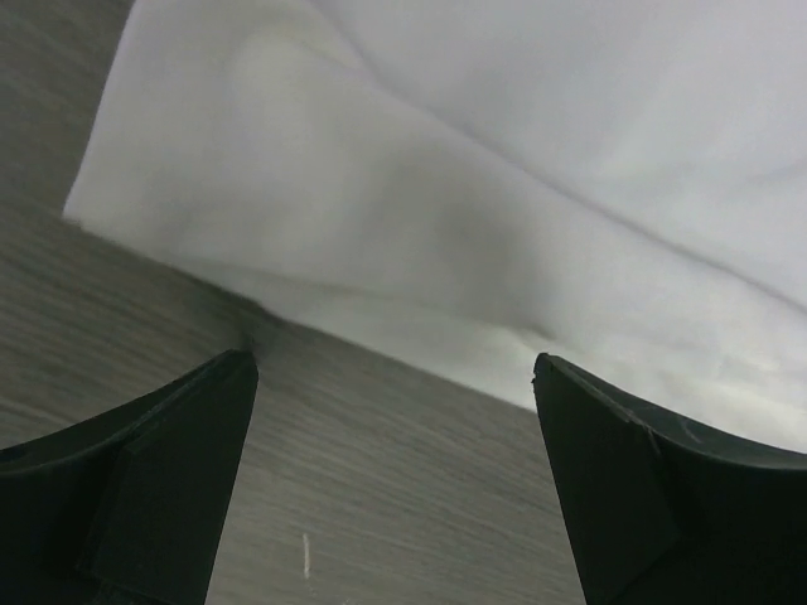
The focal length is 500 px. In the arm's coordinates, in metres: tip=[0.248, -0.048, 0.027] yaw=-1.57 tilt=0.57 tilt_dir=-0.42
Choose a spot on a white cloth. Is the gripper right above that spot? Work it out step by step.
White cloth: at (467, 188)
Where the gripper would land: (381, 343)
Gap right in the picture: about 0.027 m
Gap up in the picture: about 0.049 m
Picture right, in the arm's axes = (cos(yaw), sin(yaw)) = (cos(-1.57), sin(-1.57)) = (0.001, -1.000)
Picture up, in the arm's axes = (-sin(yaw), cos(yaw)) = (1.000, 0.001)
Move = gap right * picture right + gap up * picture up = 0.027 * (0.001, -1.000) + 0.049 * (1.000, 0.001) = (0.049, -0.027) m
New position = tip + move = (0.248, -0.048) + (0.049, -0.027) = (0.297, -0.075) m
Length of the move = sqrt(0.049^2 + (-0.027)^2) = 0.056 m
Lined up (within 0.02 m)? 0.056 >= 0.02, so no
